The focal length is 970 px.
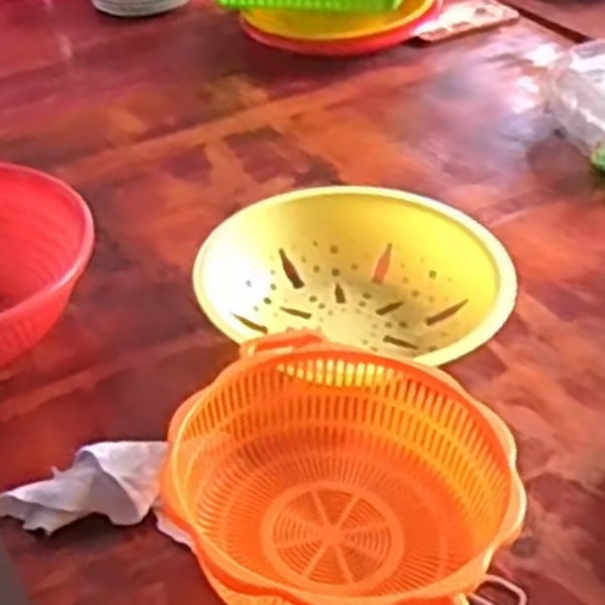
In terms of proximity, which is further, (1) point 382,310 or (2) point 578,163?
(2) point 578,163

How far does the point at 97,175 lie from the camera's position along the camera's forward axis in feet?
3.515

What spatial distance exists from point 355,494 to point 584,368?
0.235 metres

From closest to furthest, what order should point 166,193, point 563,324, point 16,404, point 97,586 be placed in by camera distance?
point 97,586
point 16,404
point 563,324
point 166,193

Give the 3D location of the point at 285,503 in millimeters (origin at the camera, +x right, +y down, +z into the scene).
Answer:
(-13, 142, 682)

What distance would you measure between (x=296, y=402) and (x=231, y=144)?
47.6 centimetres

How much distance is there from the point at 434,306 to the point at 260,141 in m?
0.358

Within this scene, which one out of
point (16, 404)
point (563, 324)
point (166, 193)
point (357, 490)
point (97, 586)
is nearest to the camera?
point (97, 586)

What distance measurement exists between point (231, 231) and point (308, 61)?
0.492 metres

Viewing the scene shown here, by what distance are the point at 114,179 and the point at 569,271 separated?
19.09 inches

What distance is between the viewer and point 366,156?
1.088 m

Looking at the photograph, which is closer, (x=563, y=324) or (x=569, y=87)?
(x=563, y=324)

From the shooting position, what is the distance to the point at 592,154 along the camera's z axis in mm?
1043

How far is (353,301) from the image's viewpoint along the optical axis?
890mm

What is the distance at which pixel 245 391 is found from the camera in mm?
697

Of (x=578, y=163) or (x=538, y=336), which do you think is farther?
(x=578, y=163)

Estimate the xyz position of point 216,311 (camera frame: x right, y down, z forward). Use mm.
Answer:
(-73, 8, 817)

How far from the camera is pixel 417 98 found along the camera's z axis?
119.7cm

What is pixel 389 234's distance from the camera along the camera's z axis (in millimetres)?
915

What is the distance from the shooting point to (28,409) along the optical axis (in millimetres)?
768

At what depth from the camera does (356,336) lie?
0.850m

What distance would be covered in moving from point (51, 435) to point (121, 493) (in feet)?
0.403

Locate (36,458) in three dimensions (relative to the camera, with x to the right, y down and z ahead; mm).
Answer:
(-215, 126, 761)
